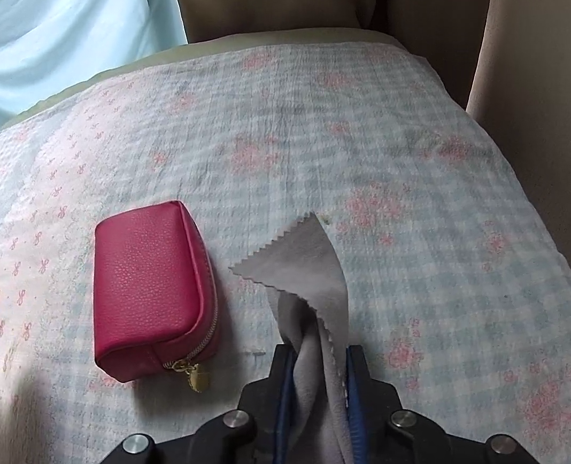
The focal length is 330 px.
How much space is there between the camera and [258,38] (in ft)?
1.58

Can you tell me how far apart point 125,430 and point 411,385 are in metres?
0.16

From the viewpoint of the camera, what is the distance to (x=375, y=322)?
0.17m

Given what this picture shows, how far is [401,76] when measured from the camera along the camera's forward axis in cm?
33.5

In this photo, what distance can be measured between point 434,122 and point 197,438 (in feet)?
1.00

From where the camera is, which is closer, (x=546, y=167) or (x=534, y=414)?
(x=534, y=414)

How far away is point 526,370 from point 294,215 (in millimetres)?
176

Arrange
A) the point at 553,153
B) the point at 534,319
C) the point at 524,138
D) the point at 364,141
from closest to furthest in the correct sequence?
the point at 534,319 → the point at 364,141 → the point at 553,153 → the point at 524,138

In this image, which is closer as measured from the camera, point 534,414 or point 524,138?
point 534,414

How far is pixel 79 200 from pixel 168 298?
20.7 centimetres

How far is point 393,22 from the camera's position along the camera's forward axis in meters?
0.49

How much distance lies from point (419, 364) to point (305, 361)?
0.275ft

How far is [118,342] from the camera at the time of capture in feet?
0.44

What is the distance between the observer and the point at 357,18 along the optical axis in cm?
51.4

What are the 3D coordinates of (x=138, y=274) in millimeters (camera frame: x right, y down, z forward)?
(-78, 20, 160)

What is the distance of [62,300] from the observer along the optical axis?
8.32 inches

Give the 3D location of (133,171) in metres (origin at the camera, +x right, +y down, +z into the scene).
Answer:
(-0.146, -0.061, 0.289)

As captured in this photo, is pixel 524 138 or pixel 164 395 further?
pixel 524 138

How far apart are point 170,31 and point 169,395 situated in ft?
2.79

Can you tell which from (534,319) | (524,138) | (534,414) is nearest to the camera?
(534,414)

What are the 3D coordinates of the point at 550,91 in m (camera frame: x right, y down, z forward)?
(0.354, -0.214, 0.313)

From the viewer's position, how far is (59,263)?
0.23m

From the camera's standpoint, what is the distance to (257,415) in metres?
0.07
